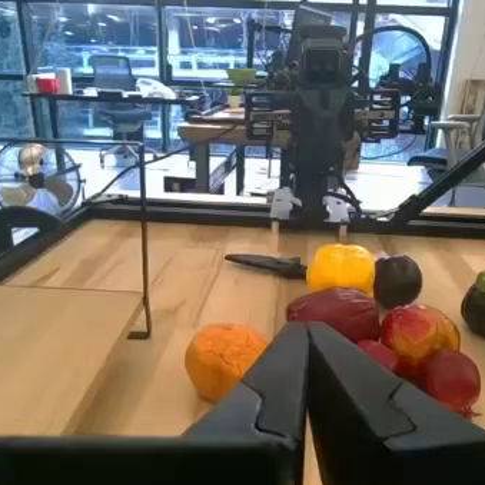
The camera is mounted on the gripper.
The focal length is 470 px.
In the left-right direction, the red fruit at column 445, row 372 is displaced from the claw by 12 cm to the right.
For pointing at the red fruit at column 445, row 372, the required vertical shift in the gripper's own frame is down.
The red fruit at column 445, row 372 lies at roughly 34 cm from the camera.
